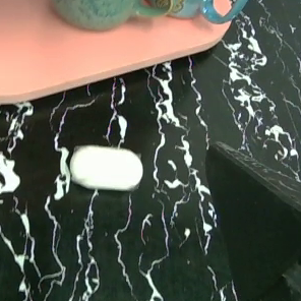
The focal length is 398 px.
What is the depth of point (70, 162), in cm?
36.7
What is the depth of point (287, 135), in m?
0.45
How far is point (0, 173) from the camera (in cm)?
36.0
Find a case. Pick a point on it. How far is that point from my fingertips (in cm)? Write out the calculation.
Where the fingertips would meet: at (91, 149), depth ~ 14.9 cm
Case: at (108, 169), depth ~ 36.3 cm
Forward = object depth - fingertip depth = 36.3 - 14.9 = 21.4 cm
Right of the fingertips ~ 1.3 cm
Down from the fingertips ~ 4.6 cm
Straight-line distance = sqrt(forward**2 + right**2 + down**2) = sqrt(21.4**2 + 1.3**2 + 4.6**2) = 21.9 cm
